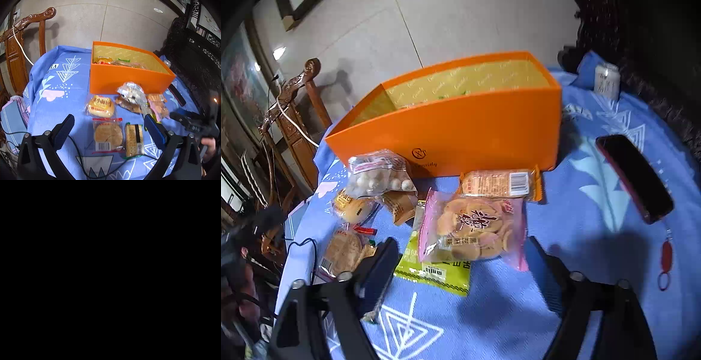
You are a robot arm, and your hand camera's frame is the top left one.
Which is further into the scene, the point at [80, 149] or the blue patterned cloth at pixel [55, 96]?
the blue patterned cloth at pixel [55, 96]

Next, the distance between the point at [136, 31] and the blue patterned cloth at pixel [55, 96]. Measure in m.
0.597 meters

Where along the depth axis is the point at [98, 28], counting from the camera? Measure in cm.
41.2 centimeters

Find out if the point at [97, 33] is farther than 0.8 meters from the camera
no

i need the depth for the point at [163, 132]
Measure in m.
0.063 meters

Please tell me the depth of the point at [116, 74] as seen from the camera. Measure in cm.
23.1 centimeters

